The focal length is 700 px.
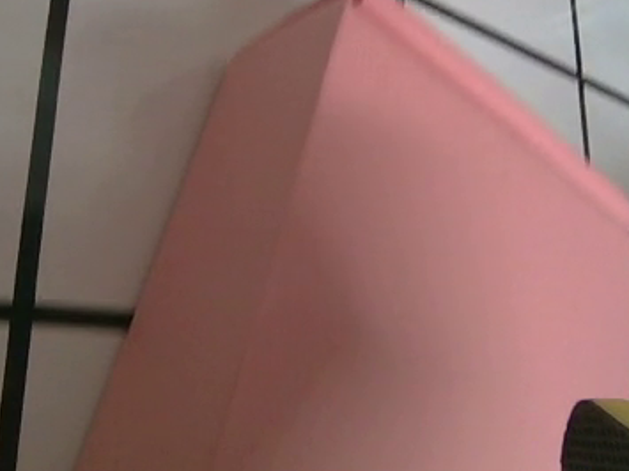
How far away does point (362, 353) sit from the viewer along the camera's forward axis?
12.2cm

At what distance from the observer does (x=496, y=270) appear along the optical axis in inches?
5.84

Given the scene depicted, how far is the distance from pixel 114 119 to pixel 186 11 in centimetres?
3.3

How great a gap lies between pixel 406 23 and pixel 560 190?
5.8 cm

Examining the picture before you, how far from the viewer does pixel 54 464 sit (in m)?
0.12

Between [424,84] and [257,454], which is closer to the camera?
[257,454]

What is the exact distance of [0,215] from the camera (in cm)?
12.0

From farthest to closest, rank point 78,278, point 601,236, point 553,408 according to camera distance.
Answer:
point 601,236, point 553,408, point 78,278

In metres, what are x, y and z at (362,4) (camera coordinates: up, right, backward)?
(0.043, 0.009, -0.127)

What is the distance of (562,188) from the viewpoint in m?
0.17

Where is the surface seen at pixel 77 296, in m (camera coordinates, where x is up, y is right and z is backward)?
(-0.011, -0.044, -0.128)

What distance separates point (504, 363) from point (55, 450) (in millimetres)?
87

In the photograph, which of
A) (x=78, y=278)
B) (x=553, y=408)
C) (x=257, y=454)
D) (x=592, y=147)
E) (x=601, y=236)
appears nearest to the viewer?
(x=257, y=454)

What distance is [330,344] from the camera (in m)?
0.12

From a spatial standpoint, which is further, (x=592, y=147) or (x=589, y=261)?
(x=592, y=147)

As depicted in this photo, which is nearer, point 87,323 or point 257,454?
point 257,454

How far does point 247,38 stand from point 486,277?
0.08 m

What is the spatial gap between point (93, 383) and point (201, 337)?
27 mm

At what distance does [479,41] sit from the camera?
0.23m

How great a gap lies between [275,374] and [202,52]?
7.8 cm

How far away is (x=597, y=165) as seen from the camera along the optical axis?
0.876ft

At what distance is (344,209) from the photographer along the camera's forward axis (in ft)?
0.40

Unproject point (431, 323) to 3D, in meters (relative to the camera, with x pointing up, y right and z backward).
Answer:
(-0.016, 0.021, -0.134)
